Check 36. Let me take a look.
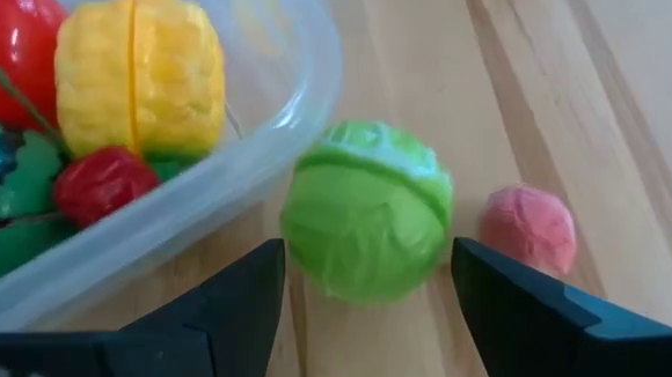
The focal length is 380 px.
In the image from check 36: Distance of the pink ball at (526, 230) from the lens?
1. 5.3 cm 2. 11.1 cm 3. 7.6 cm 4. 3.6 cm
2
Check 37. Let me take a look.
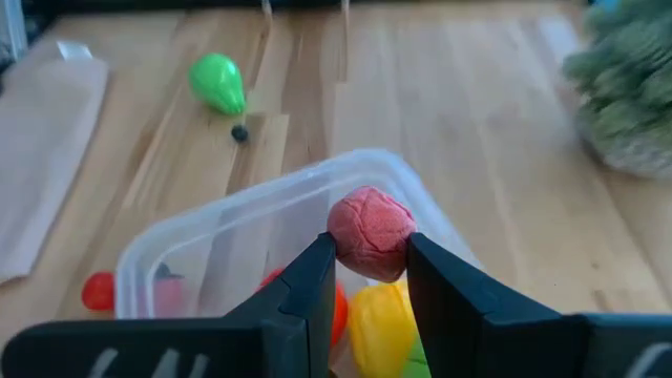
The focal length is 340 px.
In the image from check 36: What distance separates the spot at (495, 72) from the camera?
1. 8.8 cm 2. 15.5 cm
2
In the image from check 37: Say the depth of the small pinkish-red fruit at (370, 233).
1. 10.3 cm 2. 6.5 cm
1
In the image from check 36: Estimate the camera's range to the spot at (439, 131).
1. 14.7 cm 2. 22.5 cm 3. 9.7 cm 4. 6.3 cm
1
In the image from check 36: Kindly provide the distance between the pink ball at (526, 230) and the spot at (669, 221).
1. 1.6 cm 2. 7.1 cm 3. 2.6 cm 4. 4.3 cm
2
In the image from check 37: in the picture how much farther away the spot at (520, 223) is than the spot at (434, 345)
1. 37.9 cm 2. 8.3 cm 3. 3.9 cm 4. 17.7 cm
4
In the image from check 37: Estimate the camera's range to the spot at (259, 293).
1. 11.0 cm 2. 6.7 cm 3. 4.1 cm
2
